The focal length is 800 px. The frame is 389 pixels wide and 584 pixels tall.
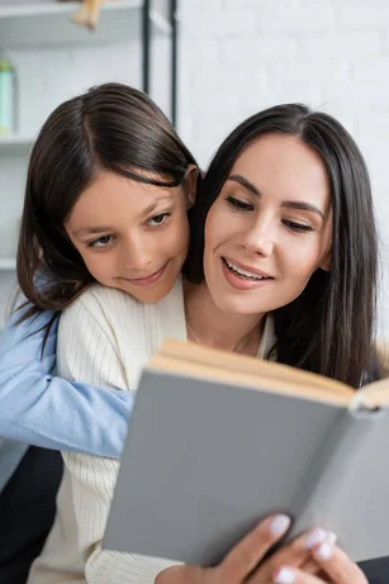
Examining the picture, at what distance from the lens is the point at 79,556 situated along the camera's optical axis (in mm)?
1093

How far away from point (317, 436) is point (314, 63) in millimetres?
2106

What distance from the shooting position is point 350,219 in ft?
3.42

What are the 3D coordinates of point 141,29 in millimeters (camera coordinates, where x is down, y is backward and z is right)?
(-841, -2553, -171)

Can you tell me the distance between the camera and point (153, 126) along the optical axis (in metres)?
1.12

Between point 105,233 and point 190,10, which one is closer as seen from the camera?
point 105,233

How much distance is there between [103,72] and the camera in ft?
9.01

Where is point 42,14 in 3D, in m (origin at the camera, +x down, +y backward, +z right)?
(-0.85, -2.45, -0.47)

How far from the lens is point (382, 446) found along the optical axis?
67 cm

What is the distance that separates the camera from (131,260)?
1.09 m

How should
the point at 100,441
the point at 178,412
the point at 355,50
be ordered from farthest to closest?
the point at 355,50 → the point at 100,441 → the point at 178,412

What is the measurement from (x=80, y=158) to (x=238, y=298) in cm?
29

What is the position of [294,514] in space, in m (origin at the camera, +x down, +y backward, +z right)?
(0.20, -0.72, 0.09)

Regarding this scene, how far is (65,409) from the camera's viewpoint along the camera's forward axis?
0.99m

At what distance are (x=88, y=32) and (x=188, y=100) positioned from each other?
391 mm

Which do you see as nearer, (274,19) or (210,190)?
(210,190)

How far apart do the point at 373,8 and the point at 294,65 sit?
0.98 feet

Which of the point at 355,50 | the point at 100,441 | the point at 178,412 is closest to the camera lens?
the point at 178,412

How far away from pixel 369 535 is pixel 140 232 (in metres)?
0.52

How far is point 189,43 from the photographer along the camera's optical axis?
265cm

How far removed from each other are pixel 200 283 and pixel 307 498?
21.9 inches

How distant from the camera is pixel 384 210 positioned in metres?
2.52

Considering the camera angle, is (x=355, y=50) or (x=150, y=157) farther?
(x=355, y=50)
